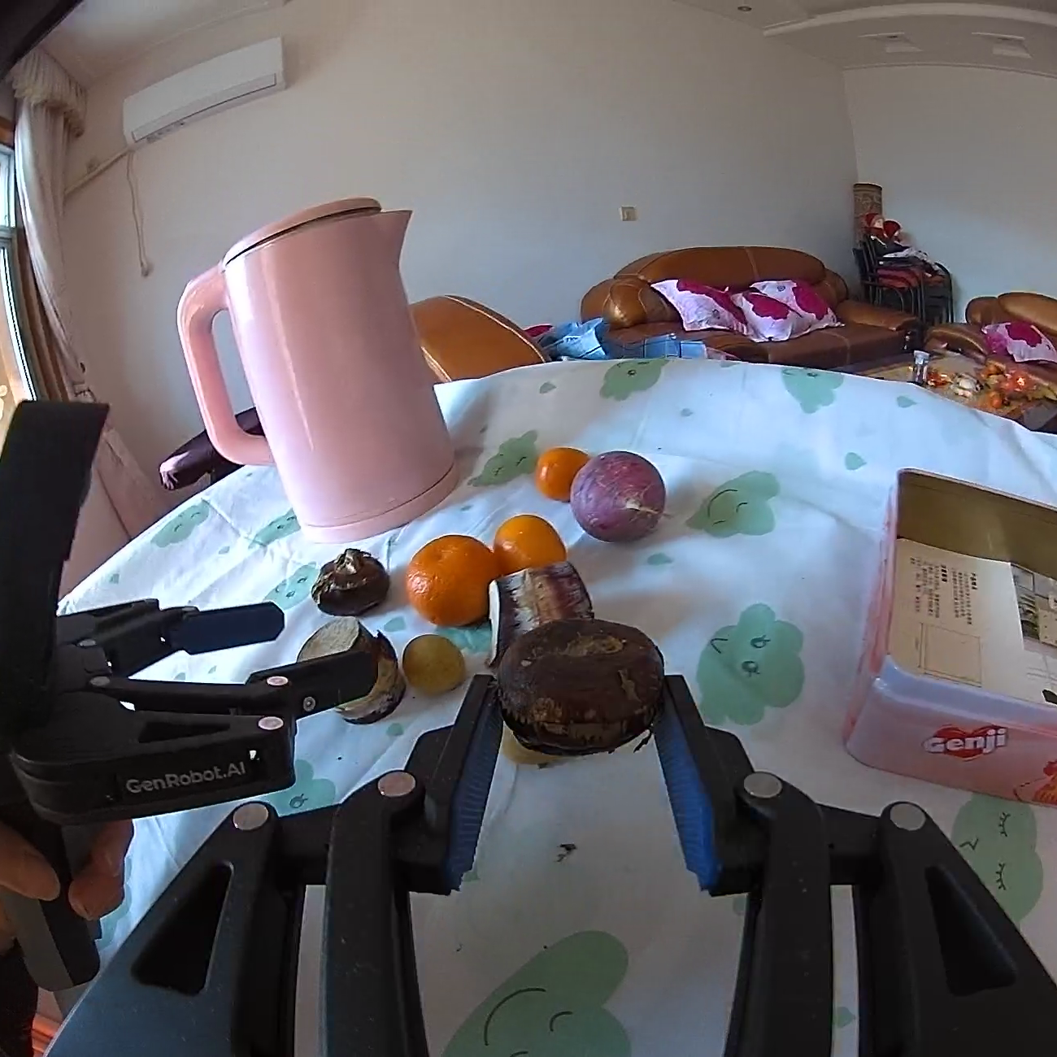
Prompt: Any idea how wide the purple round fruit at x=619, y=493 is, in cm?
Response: 5.1 cm

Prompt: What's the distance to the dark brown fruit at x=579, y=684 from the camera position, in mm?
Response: 105 mm

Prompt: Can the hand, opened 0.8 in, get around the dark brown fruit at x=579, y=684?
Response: Nope

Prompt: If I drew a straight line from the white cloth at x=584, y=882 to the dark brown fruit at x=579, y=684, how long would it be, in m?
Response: 0.078 m

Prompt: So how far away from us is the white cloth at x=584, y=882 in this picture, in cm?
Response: 13.2 cm

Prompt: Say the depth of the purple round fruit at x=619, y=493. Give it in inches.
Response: 10.1 in

